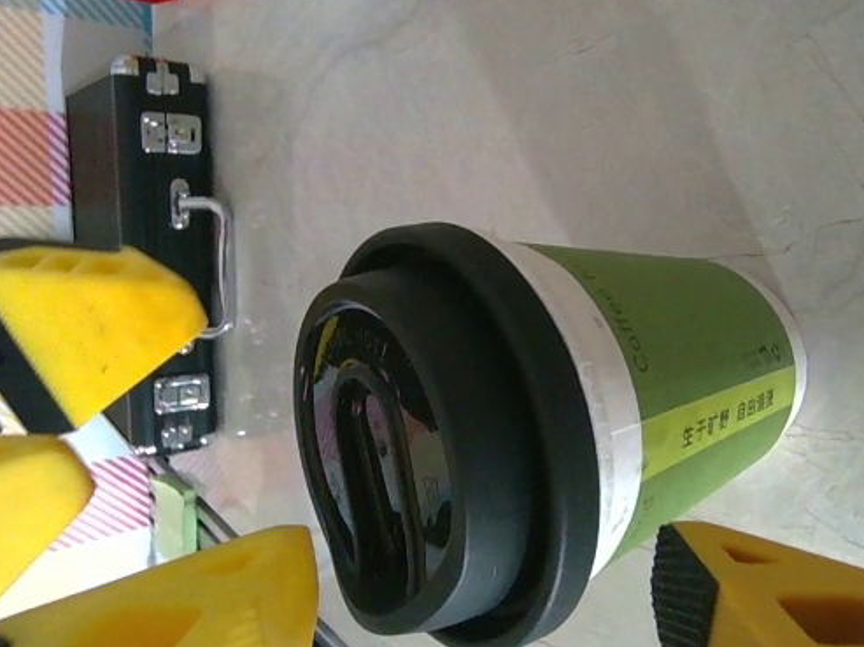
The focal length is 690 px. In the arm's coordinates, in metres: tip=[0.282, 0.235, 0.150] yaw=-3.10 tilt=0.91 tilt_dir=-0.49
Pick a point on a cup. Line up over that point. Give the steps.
Cup: pixel (537, 423)
Spot straight below the gripper: (585, 523)
Gap right in the image ≈ -0.007 m
Gap up in the image ≈ 0.014 m
Image right, in the arm's axes = (cos(yaw), sin(yaw)) = (cos(-3.10), sin(-3.10)) = (-0.999, -0.042)
Image up, in the arm's axes = (-sin(yaw), cos(yaw)) = (0.042, -0.999)
Move = gap right × image right + gap up × image up = -0.007 × (-0.999, -0.042) + 0.014 × (0.042, -0.999) = (0.008, -0.014) m
Goal = tip + move = (0.282, 0.235) + (0.008, -0.014) = (0.290, 0.221) m
Length of the move = √(0.008² + (-0.014)²) = 0.016 m
Lined up to begin with (within 0.02 m)? 0.016 < 0.02, so yes
